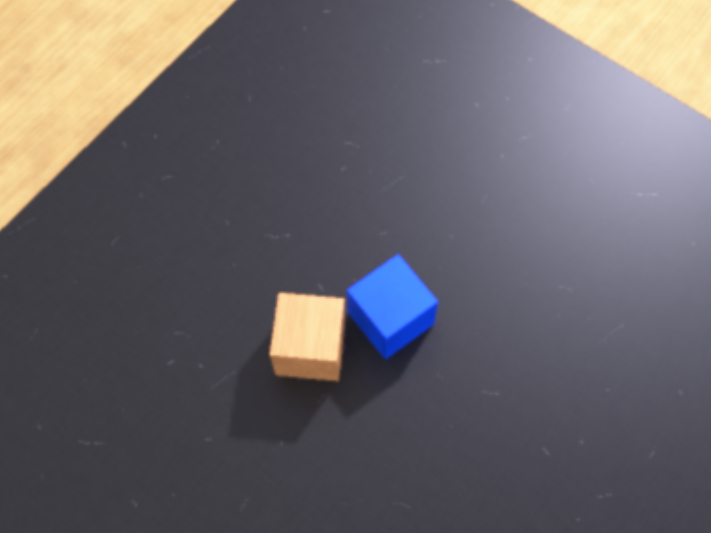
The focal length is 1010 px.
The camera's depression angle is 67°.
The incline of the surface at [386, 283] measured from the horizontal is 0°.
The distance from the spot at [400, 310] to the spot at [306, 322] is 7.6 centimeters.
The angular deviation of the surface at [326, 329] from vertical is 90°.
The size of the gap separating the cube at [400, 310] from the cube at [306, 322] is 0.7 centimeters.
